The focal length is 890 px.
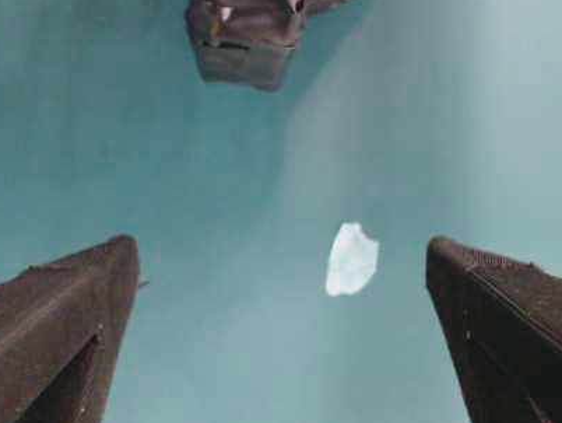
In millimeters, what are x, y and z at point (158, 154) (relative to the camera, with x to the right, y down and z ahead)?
(-31, -14, 228)

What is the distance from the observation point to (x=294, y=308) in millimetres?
224

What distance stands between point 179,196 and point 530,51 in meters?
0.099

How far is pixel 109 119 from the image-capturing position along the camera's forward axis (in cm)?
22.9

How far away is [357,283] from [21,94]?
0.098 meters

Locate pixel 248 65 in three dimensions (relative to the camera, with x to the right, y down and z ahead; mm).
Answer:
(-7, -30, 181)

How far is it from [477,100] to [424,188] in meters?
0.027

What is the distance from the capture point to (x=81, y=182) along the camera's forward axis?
0.227 meters

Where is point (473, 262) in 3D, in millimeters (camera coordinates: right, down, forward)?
(31, 8, 142)

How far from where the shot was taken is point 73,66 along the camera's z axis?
0.230m

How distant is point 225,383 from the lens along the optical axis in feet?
0.727

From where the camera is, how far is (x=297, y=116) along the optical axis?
230 mm

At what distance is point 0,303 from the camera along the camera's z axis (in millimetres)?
118

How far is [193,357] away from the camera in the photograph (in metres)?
0.222

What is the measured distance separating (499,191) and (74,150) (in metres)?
0.109

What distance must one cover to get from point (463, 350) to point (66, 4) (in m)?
0.143

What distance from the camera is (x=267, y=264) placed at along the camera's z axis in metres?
0.225

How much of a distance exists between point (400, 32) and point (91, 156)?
8.6cm
